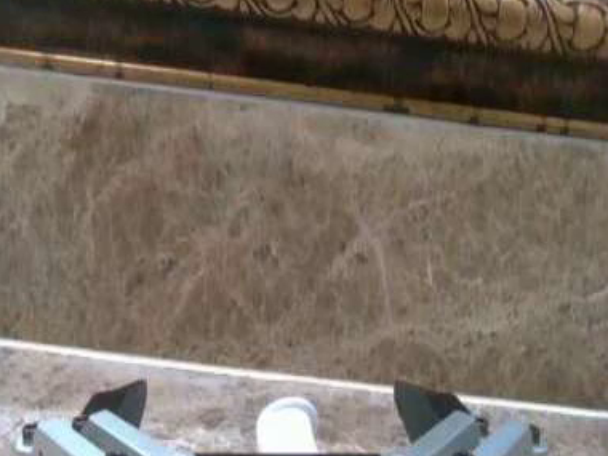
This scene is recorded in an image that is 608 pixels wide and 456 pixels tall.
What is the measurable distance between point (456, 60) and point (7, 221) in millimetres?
254

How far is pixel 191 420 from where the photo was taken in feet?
0.86

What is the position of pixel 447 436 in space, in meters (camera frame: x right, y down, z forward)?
(0.038, 0.043, 0.148)

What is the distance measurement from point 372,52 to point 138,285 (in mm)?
161

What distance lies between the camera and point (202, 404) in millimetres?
276

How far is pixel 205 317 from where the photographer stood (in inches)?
11.75

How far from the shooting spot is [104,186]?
0.28 metres

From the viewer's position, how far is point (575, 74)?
29.0cm

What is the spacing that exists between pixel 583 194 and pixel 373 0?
14.6 cm

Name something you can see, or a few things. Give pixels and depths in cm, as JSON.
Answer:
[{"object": "white mini tube", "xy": [285, 426], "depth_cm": 22.0}]

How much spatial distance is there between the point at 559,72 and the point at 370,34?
0.333 feet

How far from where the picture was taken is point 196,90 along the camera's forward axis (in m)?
0.28

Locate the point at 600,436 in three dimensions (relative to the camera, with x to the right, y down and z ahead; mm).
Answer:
(166, 88, 315)

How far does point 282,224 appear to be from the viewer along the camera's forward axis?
0.29 m

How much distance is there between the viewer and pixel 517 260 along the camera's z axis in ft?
1.02
